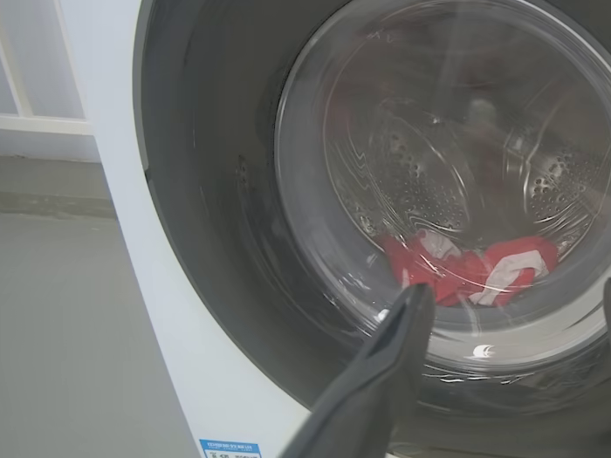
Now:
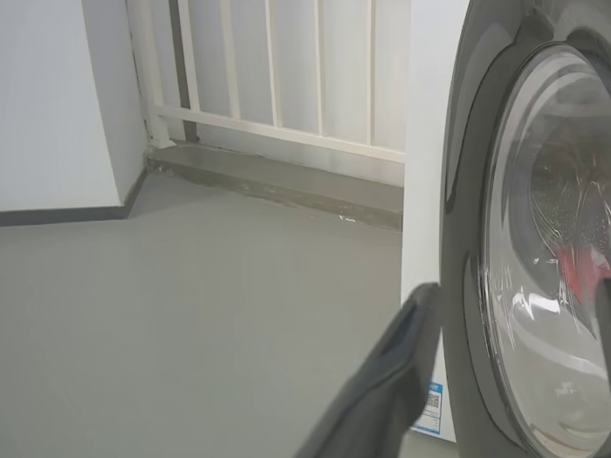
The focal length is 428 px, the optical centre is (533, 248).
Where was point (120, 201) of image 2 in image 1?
out of view
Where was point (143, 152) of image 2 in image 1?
out of view
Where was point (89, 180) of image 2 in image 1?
out of view
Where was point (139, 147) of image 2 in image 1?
out of view
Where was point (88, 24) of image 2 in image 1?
out of view
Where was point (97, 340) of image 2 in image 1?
out of view
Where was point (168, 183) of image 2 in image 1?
out of view
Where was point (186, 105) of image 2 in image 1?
out of view
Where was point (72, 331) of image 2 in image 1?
out of view
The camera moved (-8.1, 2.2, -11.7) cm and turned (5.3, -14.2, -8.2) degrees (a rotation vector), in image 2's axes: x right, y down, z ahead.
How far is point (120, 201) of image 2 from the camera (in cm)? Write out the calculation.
Same point in image 1: out of view, so can't triangulate
Depth by eye ≈ 122.9 cm
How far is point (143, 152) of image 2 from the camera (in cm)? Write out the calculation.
Same point in image 1: out of view, so can't triangulate
Depth by eye ≈ 152.5 cm
